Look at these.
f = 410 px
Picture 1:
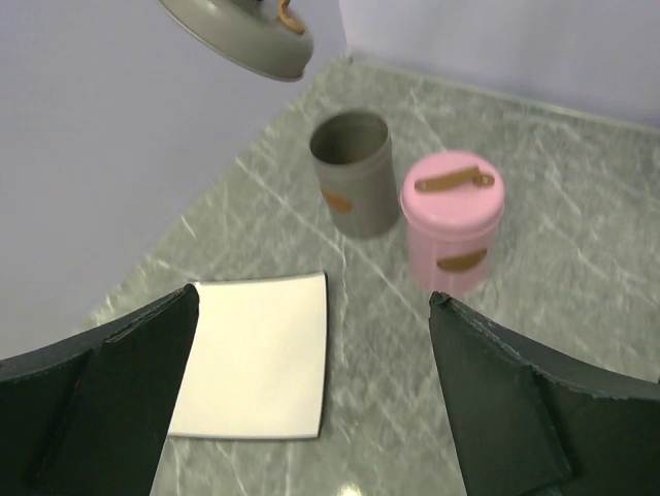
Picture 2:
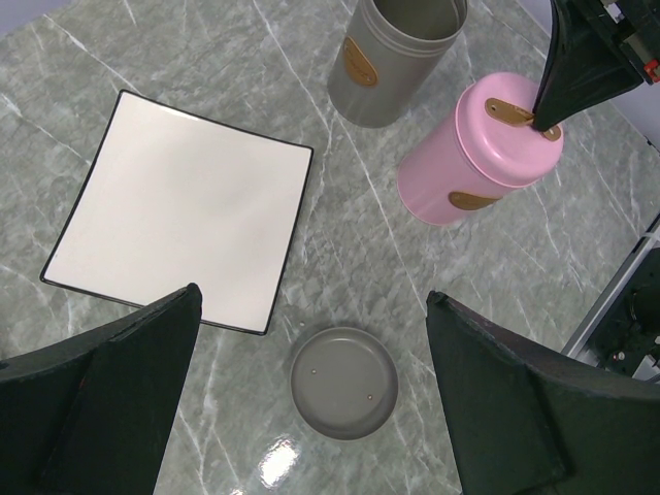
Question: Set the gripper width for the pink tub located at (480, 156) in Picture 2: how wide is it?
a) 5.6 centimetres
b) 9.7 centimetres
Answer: b

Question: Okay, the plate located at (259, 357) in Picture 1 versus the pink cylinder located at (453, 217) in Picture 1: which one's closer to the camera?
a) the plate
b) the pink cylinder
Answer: b

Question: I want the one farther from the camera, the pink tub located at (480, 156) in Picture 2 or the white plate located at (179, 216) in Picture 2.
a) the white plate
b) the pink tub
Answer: a

